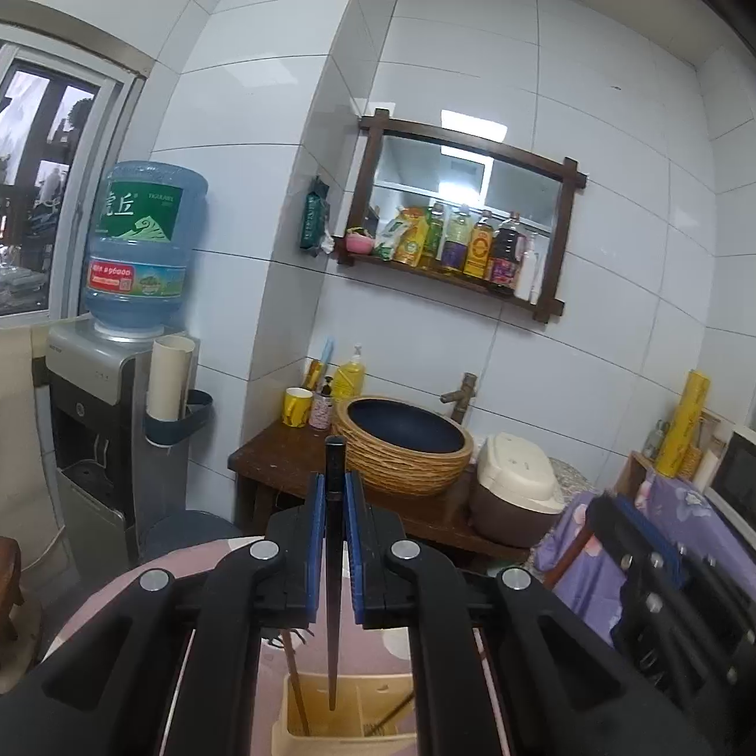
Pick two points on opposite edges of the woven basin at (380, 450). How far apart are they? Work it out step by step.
Actual size ≈ 33.4 cm
Edges: (334, 428), (464, 468)
Size in pixels = √((464 − 334)² + (468 − 428)²) = 136 px
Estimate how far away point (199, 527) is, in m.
0.929
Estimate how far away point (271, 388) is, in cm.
101.1
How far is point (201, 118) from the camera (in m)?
0.729
